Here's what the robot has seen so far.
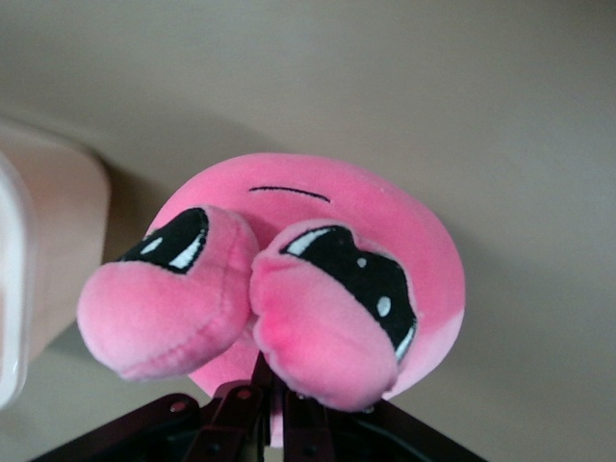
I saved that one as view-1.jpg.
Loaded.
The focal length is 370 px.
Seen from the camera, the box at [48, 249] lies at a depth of 283 millimetres.
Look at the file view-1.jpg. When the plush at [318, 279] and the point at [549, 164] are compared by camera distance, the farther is the point at [549, 164].
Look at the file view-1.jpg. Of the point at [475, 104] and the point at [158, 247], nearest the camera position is the point at [158, 247].
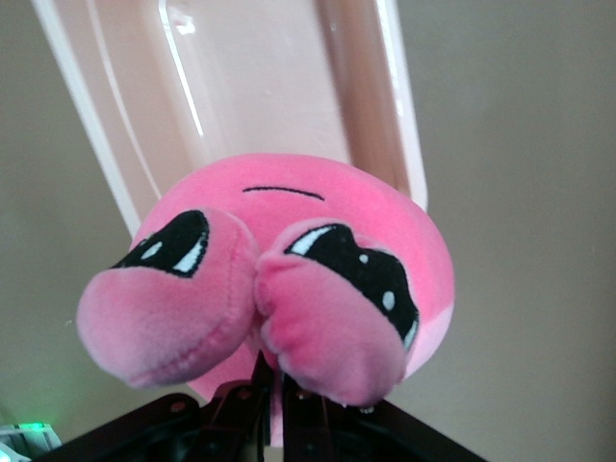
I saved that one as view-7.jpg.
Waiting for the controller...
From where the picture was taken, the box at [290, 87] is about 388 millimetres away.
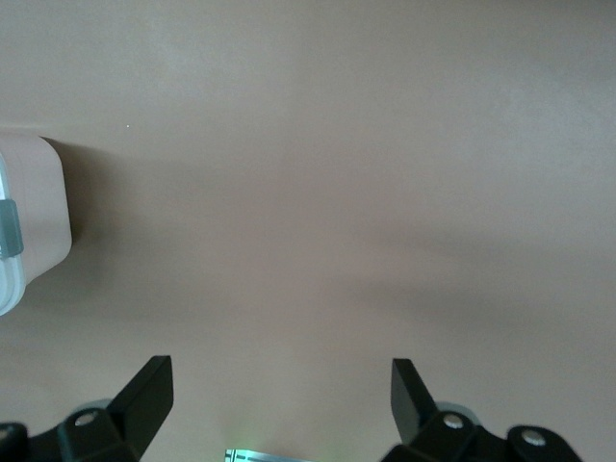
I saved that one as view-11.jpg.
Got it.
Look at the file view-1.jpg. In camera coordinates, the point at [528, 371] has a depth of 398 millimetres.
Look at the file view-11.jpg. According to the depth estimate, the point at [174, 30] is 485 millimetres from the camera.
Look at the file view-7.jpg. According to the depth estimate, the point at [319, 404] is 113 millimetres from the camera.
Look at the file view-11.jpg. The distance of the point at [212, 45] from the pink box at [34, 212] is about 310 millimetres.
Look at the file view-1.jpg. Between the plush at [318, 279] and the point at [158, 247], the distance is 48 millimetres.
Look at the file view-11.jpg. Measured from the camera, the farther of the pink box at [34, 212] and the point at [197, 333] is the point at [197, 333].
